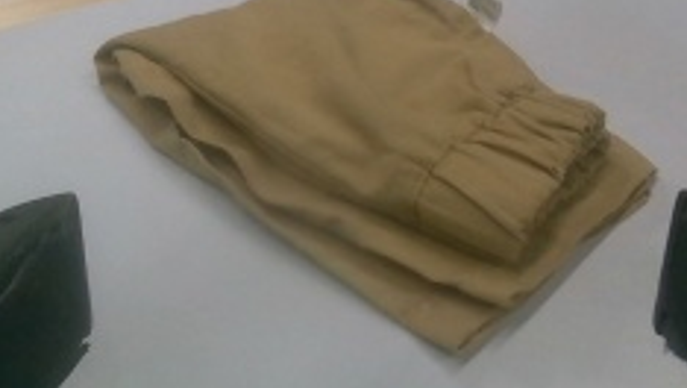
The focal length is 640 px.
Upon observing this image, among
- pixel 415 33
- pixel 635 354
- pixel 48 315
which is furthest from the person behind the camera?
pixel 415 33

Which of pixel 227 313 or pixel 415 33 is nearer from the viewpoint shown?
pixel 227 313

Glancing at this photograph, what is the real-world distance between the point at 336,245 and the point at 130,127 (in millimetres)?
120

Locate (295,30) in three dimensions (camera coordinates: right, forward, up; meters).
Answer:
(-0.024, 0.314, 0.081)

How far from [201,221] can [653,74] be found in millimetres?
255

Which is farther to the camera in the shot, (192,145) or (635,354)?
(192,145)

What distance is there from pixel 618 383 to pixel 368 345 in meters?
0.078

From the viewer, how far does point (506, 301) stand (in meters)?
0.212

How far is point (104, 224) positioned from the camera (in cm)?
24.0

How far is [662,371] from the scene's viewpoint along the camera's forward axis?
0.208m

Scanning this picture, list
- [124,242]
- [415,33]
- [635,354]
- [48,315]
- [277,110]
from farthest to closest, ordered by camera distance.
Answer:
[415,33]
[277,110]
[124,242]
[635,354]
[48,315]

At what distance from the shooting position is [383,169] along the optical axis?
0.768 feet

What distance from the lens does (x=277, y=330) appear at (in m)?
0.209

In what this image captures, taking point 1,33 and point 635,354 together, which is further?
point 1,33

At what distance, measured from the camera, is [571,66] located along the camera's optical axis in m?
0.349

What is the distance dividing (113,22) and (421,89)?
190 mm

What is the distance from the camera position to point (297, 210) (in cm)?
23.8

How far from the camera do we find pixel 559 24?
38.7cm

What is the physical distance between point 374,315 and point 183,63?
0.143m

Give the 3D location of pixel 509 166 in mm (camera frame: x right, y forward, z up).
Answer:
(58, 230, 10)

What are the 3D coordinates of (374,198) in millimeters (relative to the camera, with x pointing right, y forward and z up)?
(11, 233, -2)

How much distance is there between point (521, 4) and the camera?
1.330 ft

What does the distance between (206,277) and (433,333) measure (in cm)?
8.0
